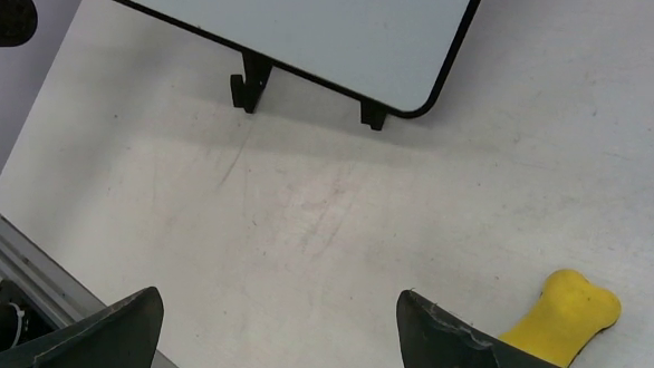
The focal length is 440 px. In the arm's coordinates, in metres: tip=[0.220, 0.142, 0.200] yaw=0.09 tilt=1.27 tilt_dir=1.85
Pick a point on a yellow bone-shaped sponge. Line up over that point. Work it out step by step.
Yellow bone-shaped sponge: at (559, 316)
Going straight down, the gripper lands at: (428, 349)
Error right in the picture ≈ 0.082 m
Error up in the picture ≈ 0.013 m
Picture right, in the arm's axes = (cos(yaw), sin(yaw)) = (cos(0.09), sin(0.09)) = (0.996, 0.090)
Picture up, in the arm's axes = (-sin(yaw), cos(yaw)) = (-0.090, 0.996)
Move = error right · picture right + error up · picture up = 0.082 · (0.996, 0.090) + 0.013 · (-0.090, 0.996) = (0.081, 0.020) m
Target = tip + move = (0.220, 0.142) + (0.081, 0.020) = (0.301, 0.162) m
Length of the move = √(0.081² + 0.020²) = 0.083 m
Lined up before moving (within 0.02 m)? 0.083 ≥ 0.02, so no
